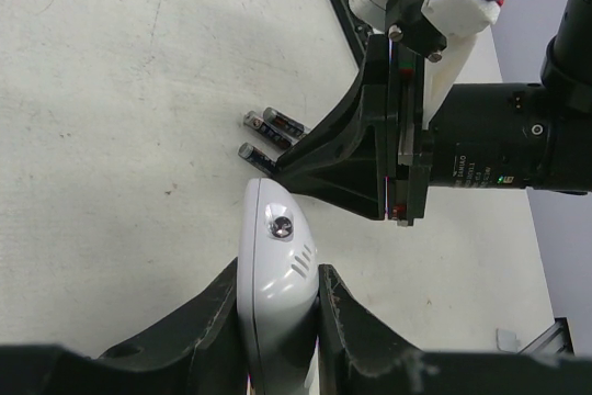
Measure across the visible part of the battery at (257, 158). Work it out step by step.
True size ≈ 2.8 cm
Endpoints: (240, 146), (274, 170)
Size in pixels = √((274 − 240)² + (170 − 146)²) = 42 px
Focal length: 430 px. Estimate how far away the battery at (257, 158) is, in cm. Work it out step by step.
Depth = focal length × true size / size in pixels = 430 × 2.8 / 42 = 28.7 cm
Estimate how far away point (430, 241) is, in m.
0.46
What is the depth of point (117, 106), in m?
0.23
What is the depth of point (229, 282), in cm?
11.8
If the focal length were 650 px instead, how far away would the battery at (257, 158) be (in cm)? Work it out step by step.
Depth = focal length × true size / size in pixels = 650 × 2.8 / 42 = 43.3 cm
